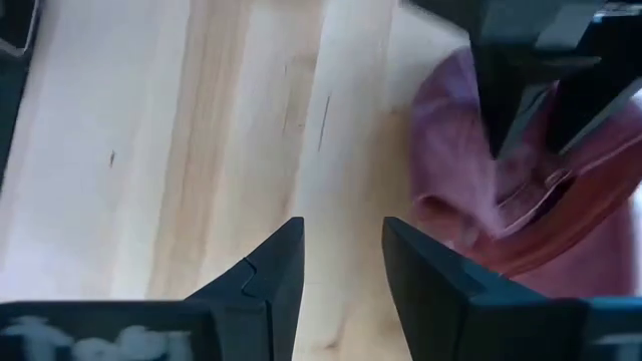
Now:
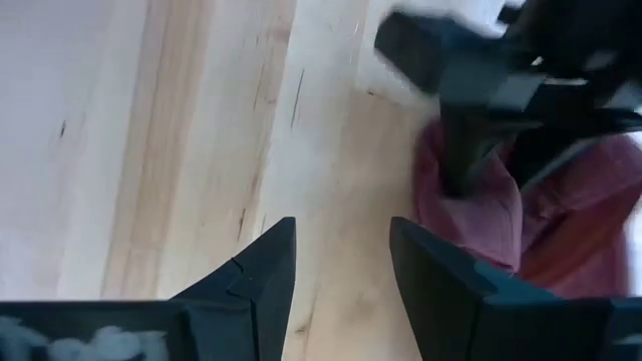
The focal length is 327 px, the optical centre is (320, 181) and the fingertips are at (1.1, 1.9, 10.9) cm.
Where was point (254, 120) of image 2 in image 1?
[283, 144]
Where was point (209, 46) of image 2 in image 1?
[241, 78]
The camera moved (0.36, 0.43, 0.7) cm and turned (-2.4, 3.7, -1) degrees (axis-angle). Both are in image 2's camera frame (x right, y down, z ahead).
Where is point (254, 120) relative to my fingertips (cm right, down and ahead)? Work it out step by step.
In image 1: (283, 144)
Lens distortion: small
Without the rotation = (283, 144) rotated by (2.4, -3.7, 1) degrees = (262, 129)
Disparity in y = 129 - 120 = 9 px, too small to triangulate
Estimated depth ≈ 18.5 cm
Right of the camera = (x - centre x) * depth / focal length = (254 - 320) * 18.5 / 327 = -3.7 cm
Down from the camera = (y - centre y) * depth / focal length = (120 - 181) * 18.5 / 327 = -3.5 cm
From the fingertips = (right, down, depth) - fingertips = (-3.7, -3.5, 18.5) - (1.1, 1.9, 10.9) = (-4.8, -5.4, 7.6) cm
Between the fingers? no
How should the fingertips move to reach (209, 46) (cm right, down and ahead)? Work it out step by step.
In image 1: (241, 78)
Lens distortion: small
Without the rotation = (241, 78) rotated by (2.4, -3.7, 1) degrees = (219, 59)
Disparity in y = 59 - 46 = 13 px
Pixels from centre = 59 - 181 = -122 px
Depth = (focal length * move down - pixels from centre * move ahead) / disparity = (327 * 0.43 - (-122) * 0.7) / 13 = (140.61 - (-85.4)) / 13 = 226.01 / 13 = 17.4 cm
Right of the camera = (x - centre x) * depth / focal length = (209 - 320) * 17.4 / 327 = -5.9 cm
Down from the camera = (y - centre y) * depth / focal length = (46 - 181) * 17.4 / 327 = -7.2 cm
From the fingertips = (right, down, depth) - fingertips = (-5.9, -7.2, 17.4) - (1.1, 1.9, 10.9) = (-7.0, -9.1, 6.5) cm
Between the fingers? no
